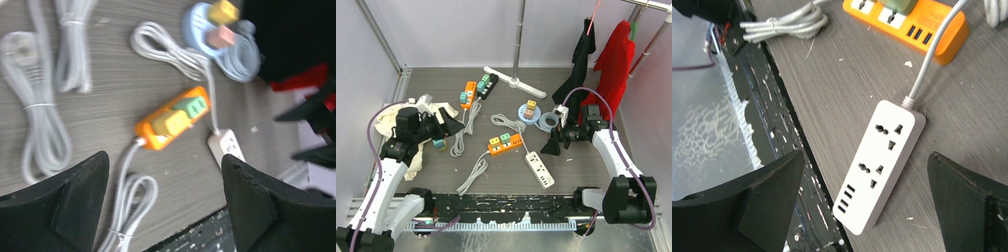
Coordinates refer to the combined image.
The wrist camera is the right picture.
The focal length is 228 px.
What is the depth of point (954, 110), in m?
0.25
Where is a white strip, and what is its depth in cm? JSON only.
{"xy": [879, 163], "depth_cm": 24.9}
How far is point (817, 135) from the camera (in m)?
0.35
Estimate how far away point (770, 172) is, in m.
0.10
